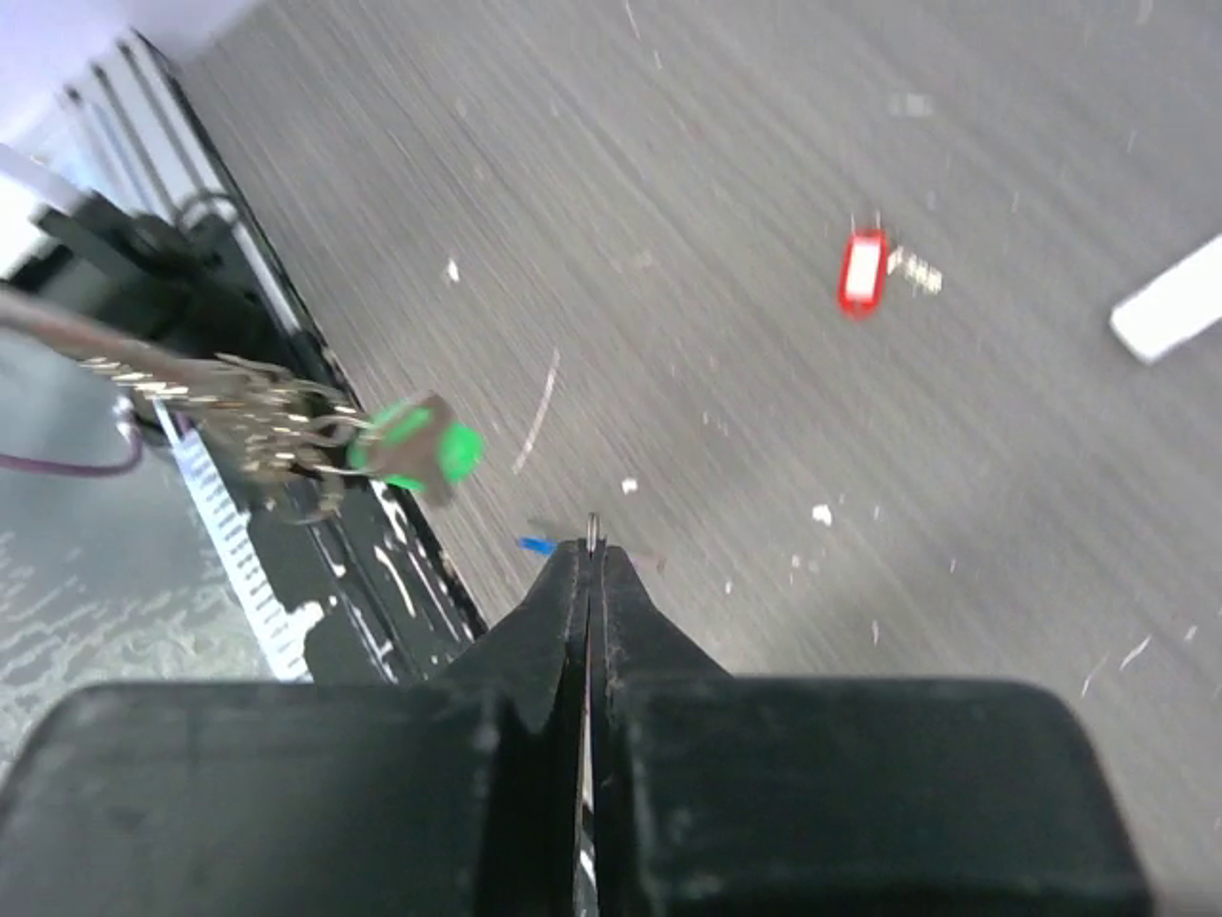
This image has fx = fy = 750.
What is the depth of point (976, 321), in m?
0.393
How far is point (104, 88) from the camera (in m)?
0.622
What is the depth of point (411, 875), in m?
0.030
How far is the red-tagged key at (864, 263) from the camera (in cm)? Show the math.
Physical span ≈ 5.1 cm
Opposite edges: (856, 318), (870, 230)
Span in the image = sqrt((870 - 856)^2 + (318 - 230)^2) = 89 px
Depth = focal length * physical span / span in the image = 750 * 5.1 / 89 = 43.0 cm
